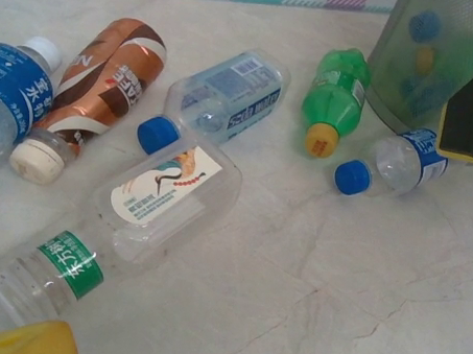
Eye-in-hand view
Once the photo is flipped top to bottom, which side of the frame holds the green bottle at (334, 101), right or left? Right.
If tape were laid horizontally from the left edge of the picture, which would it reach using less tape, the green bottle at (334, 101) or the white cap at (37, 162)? The white cap.
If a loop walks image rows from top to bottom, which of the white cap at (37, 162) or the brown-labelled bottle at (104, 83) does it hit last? The white cap.
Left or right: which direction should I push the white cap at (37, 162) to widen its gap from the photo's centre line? Left.
